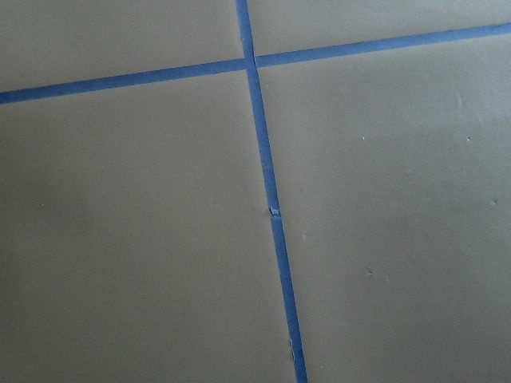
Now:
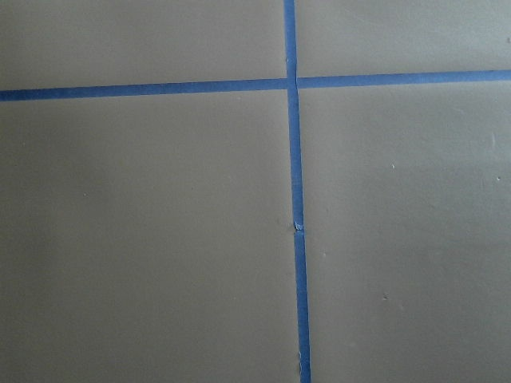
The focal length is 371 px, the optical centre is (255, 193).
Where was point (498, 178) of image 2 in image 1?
[468, 138]
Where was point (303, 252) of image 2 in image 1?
[282, 237]
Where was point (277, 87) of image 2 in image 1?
[235, 68]
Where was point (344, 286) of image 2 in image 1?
[328, 266]
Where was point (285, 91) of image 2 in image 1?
[244, 72]
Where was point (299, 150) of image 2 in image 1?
[266, 132]
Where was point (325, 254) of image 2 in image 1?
[305, 236]
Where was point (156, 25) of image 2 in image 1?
[98, 14]
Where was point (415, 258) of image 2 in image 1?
[395, 228]
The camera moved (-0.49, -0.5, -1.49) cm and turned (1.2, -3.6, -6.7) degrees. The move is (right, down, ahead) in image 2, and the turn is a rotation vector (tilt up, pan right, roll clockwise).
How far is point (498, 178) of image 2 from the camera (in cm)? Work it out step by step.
Match in image 1: (468, 138)
Lens distortion: small
Without the rotation = (468, 138) rotated by (-1.2, 3.6, 6.7) degrees = (504, 171)
Parallax in y = 171 - 178 = -7 px, too small to triangulate
Estimated depth ~ 34.9 cm
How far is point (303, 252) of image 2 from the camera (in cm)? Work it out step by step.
Match in image 1: (282, 237)
Lens distortion: small
Without the rotation = (282, 237) rotated by (-1.2, 3.6, 6.7) degrees = (300, 249)
Parallax in x = 300 - 303 = -3 px, too small to triangulate
Estimated depth ~ 34.7 cm
